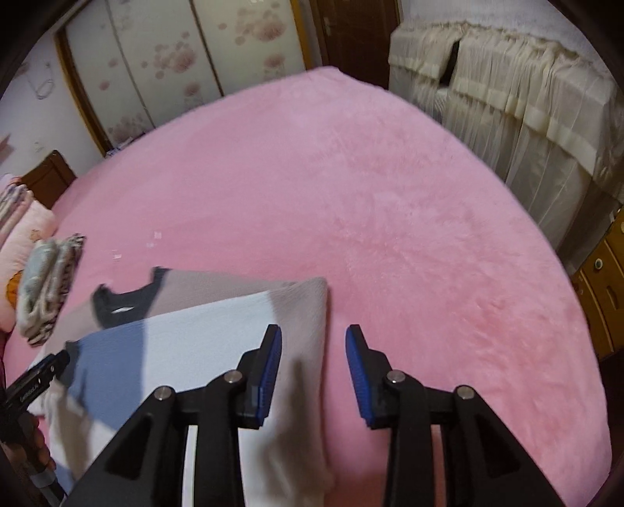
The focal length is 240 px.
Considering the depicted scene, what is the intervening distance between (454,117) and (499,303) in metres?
1.011

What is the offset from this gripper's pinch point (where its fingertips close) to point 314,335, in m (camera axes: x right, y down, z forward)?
(-0.001, 0.010, 0.034)

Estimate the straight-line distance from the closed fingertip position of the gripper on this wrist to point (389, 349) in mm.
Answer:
66

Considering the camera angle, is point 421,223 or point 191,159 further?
point 191,159

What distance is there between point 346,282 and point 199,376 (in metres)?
0.146

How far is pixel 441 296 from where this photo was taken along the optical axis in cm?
17.4

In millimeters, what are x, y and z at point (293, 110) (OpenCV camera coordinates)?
(-49, -391, 497)

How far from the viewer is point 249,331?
0.177m

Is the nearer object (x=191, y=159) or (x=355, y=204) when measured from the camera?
(x=355, y=204)

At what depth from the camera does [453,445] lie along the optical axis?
49 mm

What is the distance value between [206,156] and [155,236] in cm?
23.8

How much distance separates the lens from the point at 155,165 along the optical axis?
0.533 metres

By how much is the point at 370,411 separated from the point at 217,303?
0.172 metres

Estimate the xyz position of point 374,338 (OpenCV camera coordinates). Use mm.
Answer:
(45, 51, 167)

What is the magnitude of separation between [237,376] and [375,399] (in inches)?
1.90

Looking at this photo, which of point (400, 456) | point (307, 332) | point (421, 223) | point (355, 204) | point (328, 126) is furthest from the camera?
point (328, 126)

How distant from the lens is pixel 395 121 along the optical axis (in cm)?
35.1

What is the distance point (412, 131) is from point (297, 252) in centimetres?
29.3

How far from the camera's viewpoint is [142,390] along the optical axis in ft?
0.529

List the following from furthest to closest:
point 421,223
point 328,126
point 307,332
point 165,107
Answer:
point 165,107 → point 328,126 → point 421,223 → point 307,332

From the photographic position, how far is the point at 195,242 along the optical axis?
26.9 cm

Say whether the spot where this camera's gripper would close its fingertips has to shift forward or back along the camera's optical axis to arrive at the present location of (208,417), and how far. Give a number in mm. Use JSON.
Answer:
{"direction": "back", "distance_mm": 74}

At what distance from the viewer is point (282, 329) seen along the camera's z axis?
0.174 meters

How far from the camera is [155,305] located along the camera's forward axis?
22.1 cm

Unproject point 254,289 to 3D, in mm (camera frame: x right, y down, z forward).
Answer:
(-53, 18, 207)

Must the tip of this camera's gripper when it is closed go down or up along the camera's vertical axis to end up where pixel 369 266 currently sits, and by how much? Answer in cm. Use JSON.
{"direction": "up", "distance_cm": 3.9}

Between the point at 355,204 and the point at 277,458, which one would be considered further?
the point at 355,204
